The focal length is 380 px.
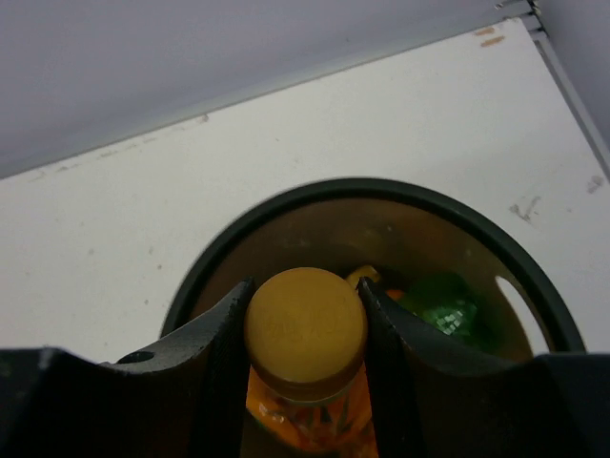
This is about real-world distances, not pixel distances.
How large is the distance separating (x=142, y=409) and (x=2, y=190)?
0.686 m

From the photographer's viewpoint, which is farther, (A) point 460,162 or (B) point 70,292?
(B) point 70,292

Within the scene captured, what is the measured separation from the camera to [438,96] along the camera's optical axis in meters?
0.474

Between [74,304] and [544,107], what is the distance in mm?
637

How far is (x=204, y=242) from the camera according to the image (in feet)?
1.553

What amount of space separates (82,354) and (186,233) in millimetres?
195

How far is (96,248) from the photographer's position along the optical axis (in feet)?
1.641

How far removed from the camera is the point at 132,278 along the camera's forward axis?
1.567ft

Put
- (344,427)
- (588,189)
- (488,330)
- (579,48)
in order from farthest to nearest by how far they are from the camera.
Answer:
(579,48) → (588,189) → (488,330) → (344,427)

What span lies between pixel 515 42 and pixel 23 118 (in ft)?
2.219

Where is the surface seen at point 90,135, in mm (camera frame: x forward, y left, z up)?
(562, 337, 151)

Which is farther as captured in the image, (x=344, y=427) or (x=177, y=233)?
(x=177, y=233)

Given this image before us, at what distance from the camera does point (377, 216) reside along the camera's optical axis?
21.1 cm

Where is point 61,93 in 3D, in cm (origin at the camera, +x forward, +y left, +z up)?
(49.7, 33.7, 19.0)

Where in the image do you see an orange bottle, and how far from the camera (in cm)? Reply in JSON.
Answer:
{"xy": [305, 330], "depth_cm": 11.6}

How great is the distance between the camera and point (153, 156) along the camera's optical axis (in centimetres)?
52.8

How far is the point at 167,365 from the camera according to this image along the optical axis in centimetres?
7.0

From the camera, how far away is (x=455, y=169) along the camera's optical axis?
44.3cm
